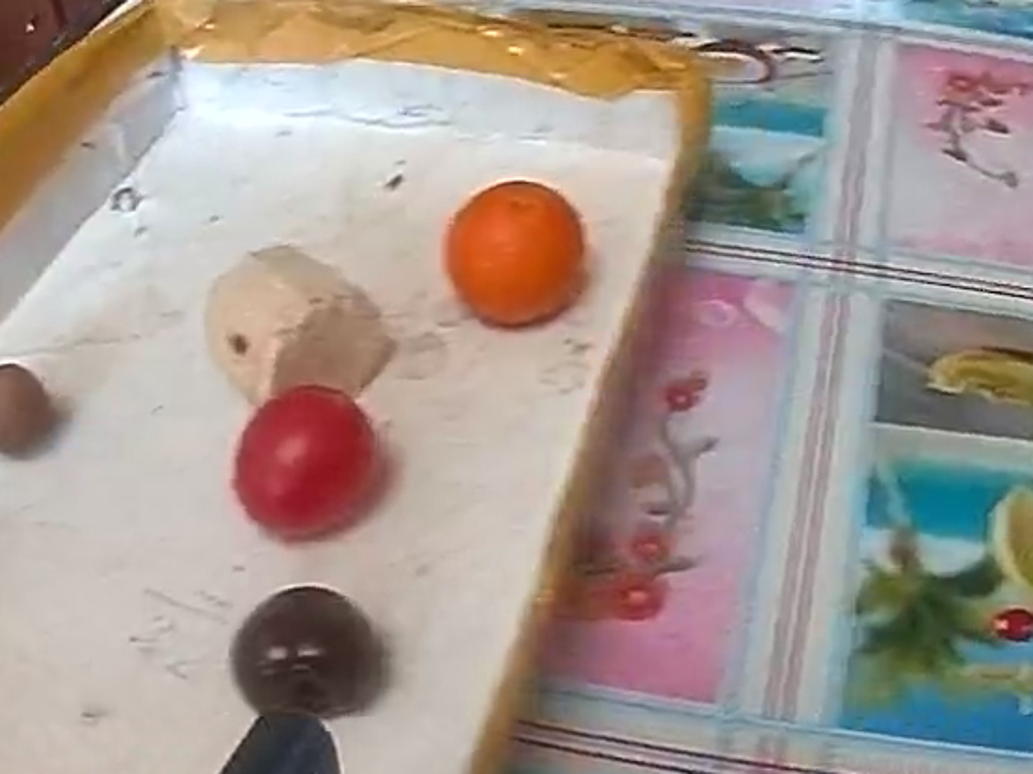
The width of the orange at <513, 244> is 3 cm.
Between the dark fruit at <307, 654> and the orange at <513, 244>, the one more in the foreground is the dark fruit.
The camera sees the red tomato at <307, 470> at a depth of 22 cm.
